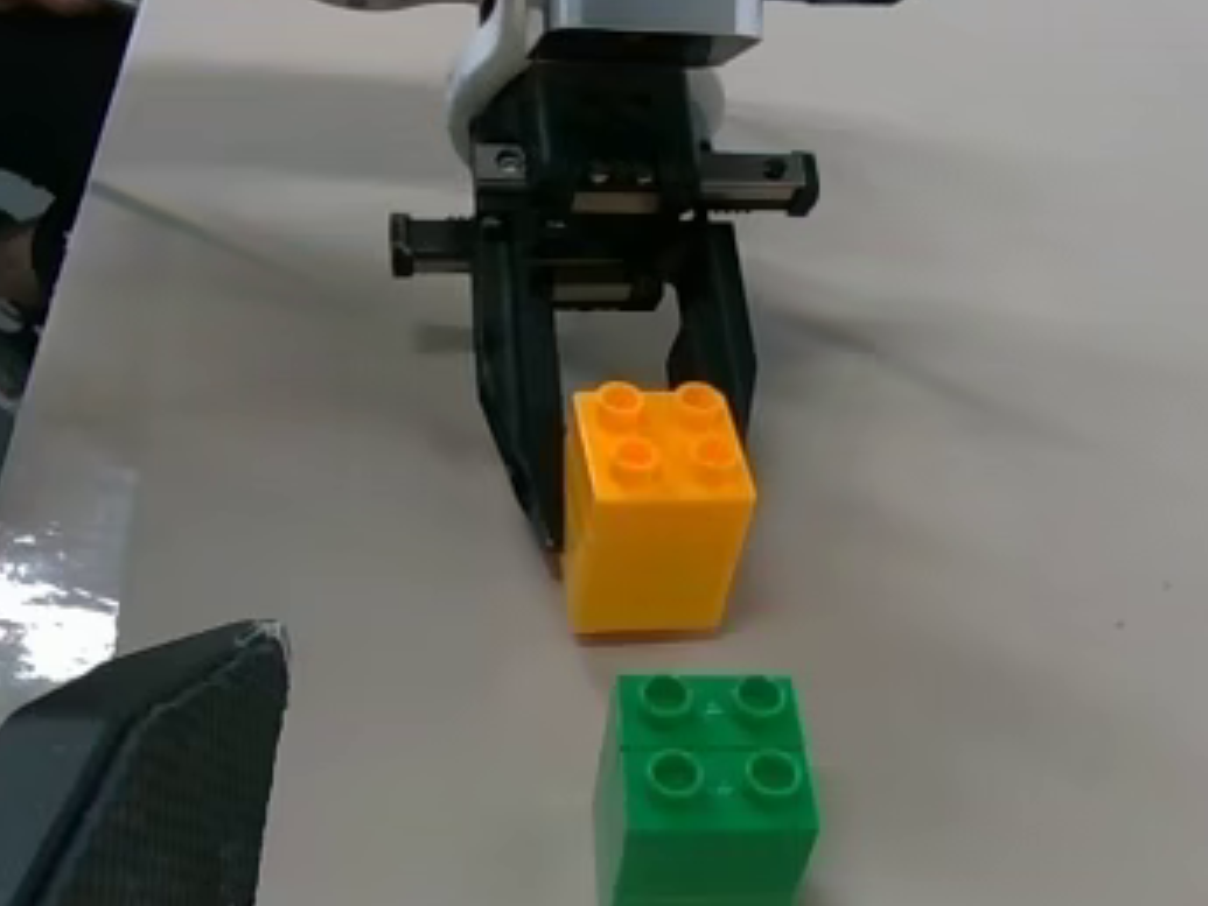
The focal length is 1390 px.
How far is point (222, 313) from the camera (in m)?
0.346
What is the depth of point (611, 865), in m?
0.226
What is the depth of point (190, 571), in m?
0.283
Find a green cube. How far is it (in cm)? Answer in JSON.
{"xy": [709, 827], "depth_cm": 21.5}
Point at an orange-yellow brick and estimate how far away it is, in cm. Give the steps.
Position in the image: (663, 494)
Edge pixels: (660, 393), (660, 631)
Apparent size = 631 - 393 = 238 px
Actual size ≈ 4.8 cm
Depth = focal length · actual size / apparent size = 1390 · 4.8 / 238 = 28.0 cm
